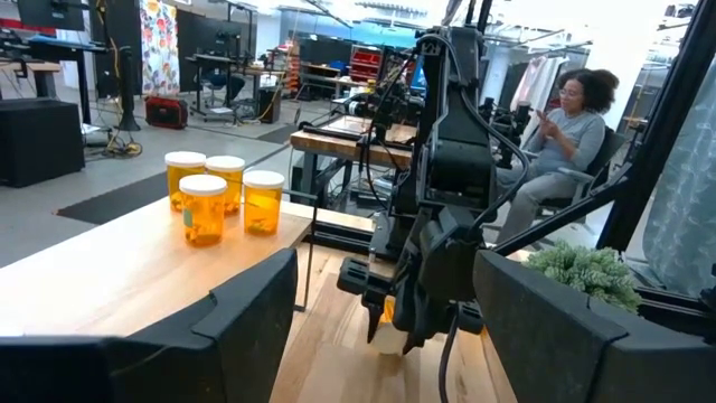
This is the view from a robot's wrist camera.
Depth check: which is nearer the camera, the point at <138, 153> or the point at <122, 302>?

The point at <122, 302>.

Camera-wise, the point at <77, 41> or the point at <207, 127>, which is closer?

The point at <77, 41>.

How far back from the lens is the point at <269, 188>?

40.9 cm.

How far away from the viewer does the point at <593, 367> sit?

6.1 cm.

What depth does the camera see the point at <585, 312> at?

6.7 cm.

